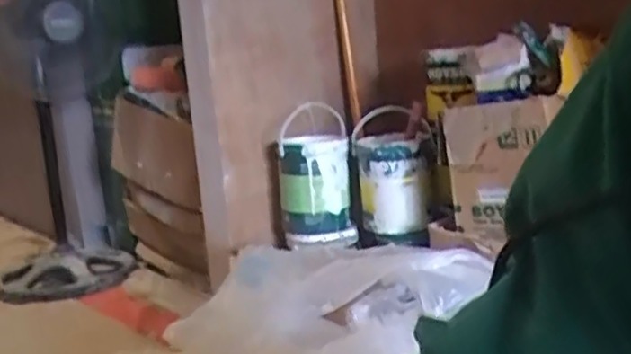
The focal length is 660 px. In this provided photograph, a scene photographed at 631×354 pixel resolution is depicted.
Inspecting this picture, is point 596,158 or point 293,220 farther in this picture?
point 293,220

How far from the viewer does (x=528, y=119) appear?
3.807ft

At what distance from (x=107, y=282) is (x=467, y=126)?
123.0 centimetres

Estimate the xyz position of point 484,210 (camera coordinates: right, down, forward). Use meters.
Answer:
(0.330, 0.066, 1.290)

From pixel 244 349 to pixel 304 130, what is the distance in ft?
2.30

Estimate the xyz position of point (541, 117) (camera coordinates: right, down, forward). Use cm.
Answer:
(39.2, -10.4, 114.2)

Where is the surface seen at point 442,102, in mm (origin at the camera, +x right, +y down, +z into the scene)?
(299, -174, 1549)

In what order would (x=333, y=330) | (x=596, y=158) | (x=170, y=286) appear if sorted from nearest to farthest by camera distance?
(x=596, y=158) → (x=333, y=330) → (x=170, y=286)

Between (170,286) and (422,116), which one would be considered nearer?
(422,116)

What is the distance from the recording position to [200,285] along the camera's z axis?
2.11m

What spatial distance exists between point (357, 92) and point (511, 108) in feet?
2.33

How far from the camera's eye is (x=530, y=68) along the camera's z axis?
1.21 m

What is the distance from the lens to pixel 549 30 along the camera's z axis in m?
1.16

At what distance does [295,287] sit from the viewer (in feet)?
3.91

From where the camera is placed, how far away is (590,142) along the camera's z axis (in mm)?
273

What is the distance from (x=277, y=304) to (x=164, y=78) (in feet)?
4.34

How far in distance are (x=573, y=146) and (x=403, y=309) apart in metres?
0.89

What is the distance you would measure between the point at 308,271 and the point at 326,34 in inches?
30.44

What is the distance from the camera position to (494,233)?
130.3 cm

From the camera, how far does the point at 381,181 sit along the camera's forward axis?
147.5cm

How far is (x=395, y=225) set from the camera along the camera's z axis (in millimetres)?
1492

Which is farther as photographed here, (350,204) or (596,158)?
(350,204)

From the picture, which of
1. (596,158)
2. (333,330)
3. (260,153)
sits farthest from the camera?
(260,153)
